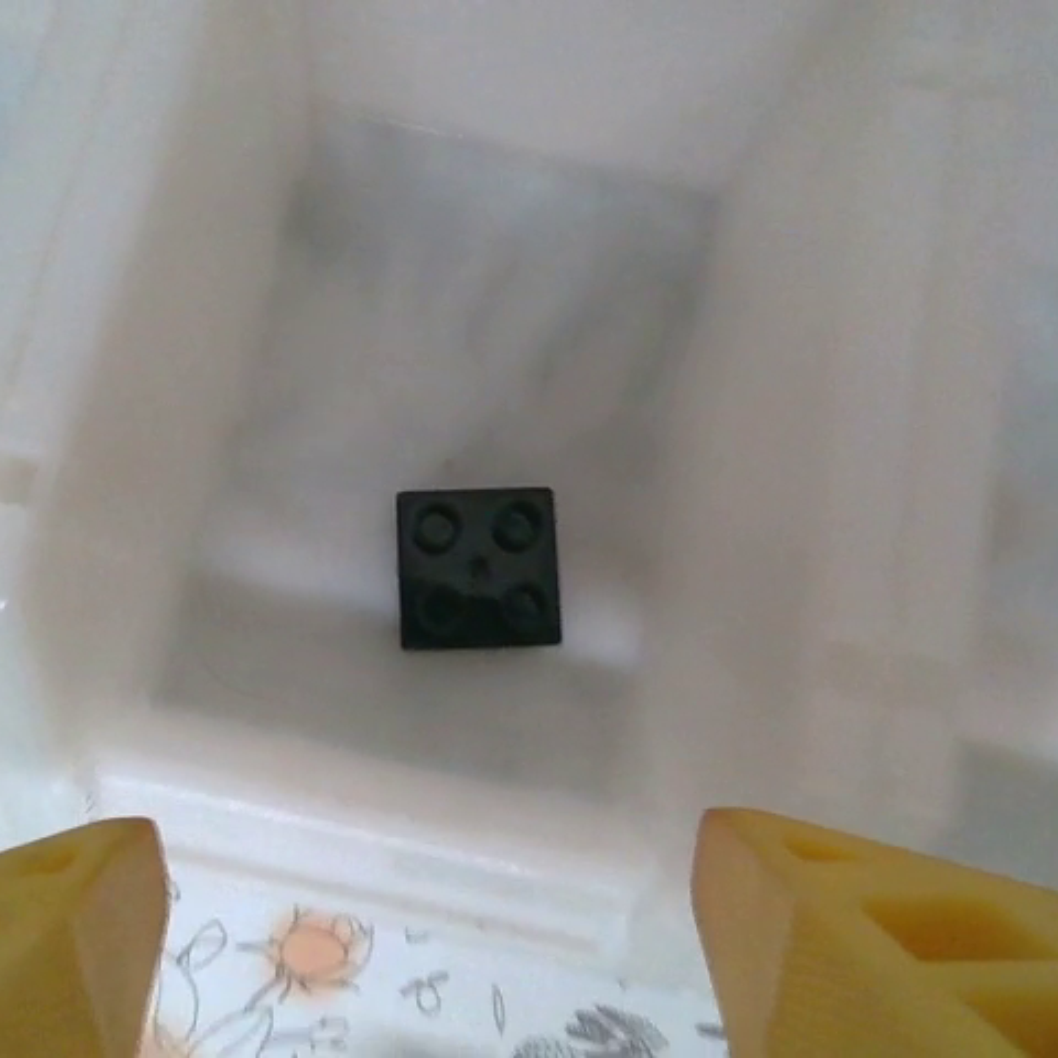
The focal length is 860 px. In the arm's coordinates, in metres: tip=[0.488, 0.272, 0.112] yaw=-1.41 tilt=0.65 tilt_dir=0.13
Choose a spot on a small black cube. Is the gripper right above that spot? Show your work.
Small black cube: pixel (481, 585)
Where the gripper would land: (421, 811)
Gap right in the image ~ 0.013 m
Gap up in the image ~ 0.040 m
Image right, in the arm's axes = (cos(yaw), sin(yaw)) = (cos(-1.41), sin(-1.41)) = (0.160, -0.987)
Image up, in the arm's axes = (-sin(yaw), cos(yaw)) = (0.987, 0.160)
Move = gap right * image right + gap up * image up = 0.013 * (0.160, -0.987) + 0.040 * (0.987, 0.160) = (0.042, -0.006) m
Goal = tip + move = (0.488, 0.272) + (0.042, -0.006) = (0.530, 0.266) m
Distance to move = sqrt(0.042**2 + (-0.006)**2) = 0.042 m
Lined up (within 0.02 m)? 0.042 >= 0.02, so no
